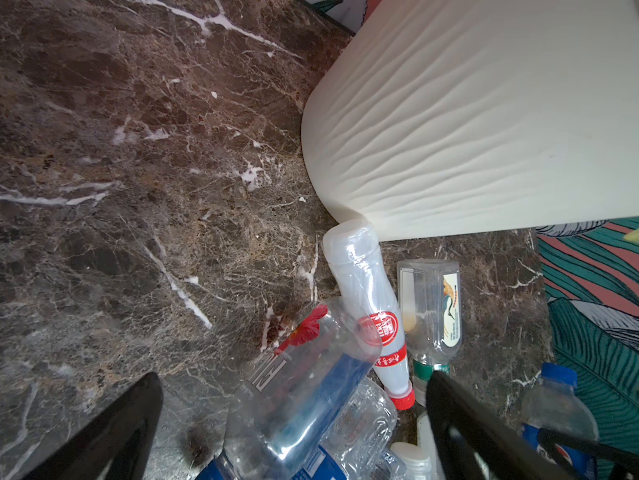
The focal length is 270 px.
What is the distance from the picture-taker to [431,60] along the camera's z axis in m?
0.176

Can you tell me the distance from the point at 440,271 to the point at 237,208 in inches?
9.36

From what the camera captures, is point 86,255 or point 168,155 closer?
point 86,255

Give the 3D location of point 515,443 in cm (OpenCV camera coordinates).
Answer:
(4.6, 4.5, 7.1)

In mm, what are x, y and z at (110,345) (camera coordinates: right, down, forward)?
(-155, 73, 186)

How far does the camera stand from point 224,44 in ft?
0.908

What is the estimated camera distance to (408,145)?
209 millimetres

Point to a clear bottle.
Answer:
(301, 394)

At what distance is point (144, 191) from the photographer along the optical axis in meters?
0.212

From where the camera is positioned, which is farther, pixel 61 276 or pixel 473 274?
pixel 473 274

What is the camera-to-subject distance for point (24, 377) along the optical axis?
0.516 ft

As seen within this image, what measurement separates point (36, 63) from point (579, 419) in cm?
58.8

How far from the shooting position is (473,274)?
49.8cm

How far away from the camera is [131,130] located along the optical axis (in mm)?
213

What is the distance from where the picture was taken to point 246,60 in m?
0.290

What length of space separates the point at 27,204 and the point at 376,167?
10.45 inches

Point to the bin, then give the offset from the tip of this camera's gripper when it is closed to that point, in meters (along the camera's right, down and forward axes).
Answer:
(497, 125), offset (0.112, -0.110, 0.070)

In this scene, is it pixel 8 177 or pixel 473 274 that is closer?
pixel 8 177

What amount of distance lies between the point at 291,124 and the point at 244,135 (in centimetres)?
6.5
